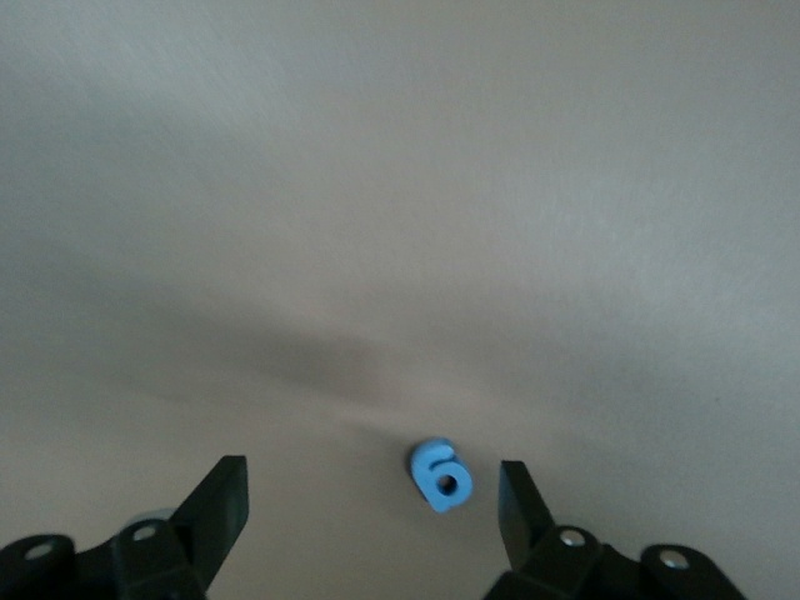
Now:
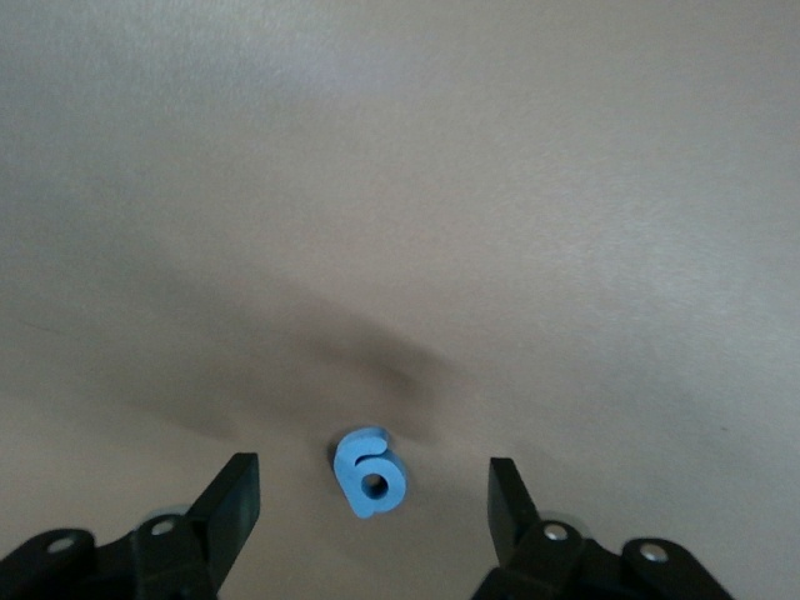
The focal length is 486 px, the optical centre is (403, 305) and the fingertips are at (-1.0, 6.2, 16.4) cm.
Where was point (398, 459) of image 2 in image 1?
[462, 461]
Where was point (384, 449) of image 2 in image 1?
[451, 454]
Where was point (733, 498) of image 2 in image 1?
[733, 454]
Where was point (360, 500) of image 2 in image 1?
[437, 498]
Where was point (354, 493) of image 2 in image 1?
[431, 493]
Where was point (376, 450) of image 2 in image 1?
[445, 456]
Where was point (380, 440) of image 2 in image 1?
[447, 447]
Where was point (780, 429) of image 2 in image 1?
[761, 393]
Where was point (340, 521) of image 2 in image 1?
[421, 517]
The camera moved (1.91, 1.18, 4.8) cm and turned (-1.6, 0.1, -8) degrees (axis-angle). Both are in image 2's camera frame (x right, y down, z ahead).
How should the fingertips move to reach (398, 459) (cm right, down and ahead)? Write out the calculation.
In image 1: (462, 461)
Lens distortion: small
Corrected for the turn = (462, 461) rotated by (1.6, -0.1, 8) degrees = (439, 453)
Parallax in x = 439 − 398 = 41 px
Pixels from centre = 439 − 403 = 36 px
Depth = (focal length × move right − pixels from centre × move ahead) / parallax = (486 × 1.91 − 36 × 4.8) / 41 = (928.26 − 172.8) / 41 = 755.46 / 41 = 18.4 cm
Right of the camera = (x − centre x) × depth / focal length = (398 − 403) × 18.4 / 486 = -0.2 cm
Down from the camera = (y − centre y) × depth / focal length = (459 − 305) × 18.4 / 486 = 5.8 cm
From the fingertips = (right, down, depth) − fingertips = (-0.2, 5.8, 18.4) − (-1.0, 6.2, 16.4) = (0.8, -0.4, 2.0) cm
Between the fingers? no
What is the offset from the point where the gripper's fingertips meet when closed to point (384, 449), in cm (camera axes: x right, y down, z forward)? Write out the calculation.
In image 1: (451, 454)
Lens distortion: small
Corrected for the turn = (451, 454) rotated by (1.6, -0.1, 8) degrees = (430, 444)
Parallax in x = 430 − 384 = 46 px
Pixels from centre = 430 − 403 = 27 px
Depth = (focal length × move right − pixels from centre × move ahead) / parallax = (486 × 1.91 − 27 × 4.8) / 46 = (928.26 − 129.6) / 46 = 798.66 / 46 = 17.4 cm
Right of the camera = (x − centre x) × depth / focal length = (384 − 403) × 17.4 / 486 = -0.7 cm
Down from the camera = (y − centre y) × depth / focal length = (449 − 305) × 17.4 / 486 = 5.2 cm
From the fingertips = (right, down, depth) − fingertips = (-0.7, 5.2, 17.4) − (-1.0, 6.2, 16.4) = (0.3, -1.0, 1.0) cm
Between the fingers? maybe
